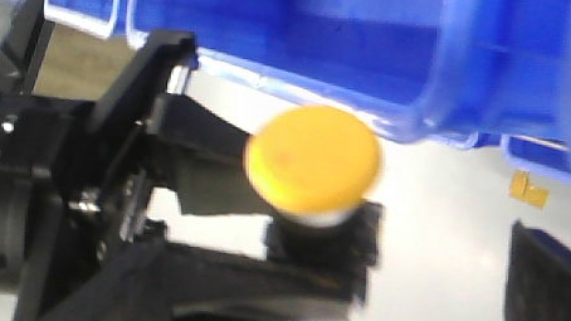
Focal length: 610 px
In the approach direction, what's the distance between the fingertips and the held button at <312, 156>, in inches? 2.3
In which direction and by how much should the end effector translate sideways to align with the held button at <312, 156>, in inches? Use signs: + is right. -0.2
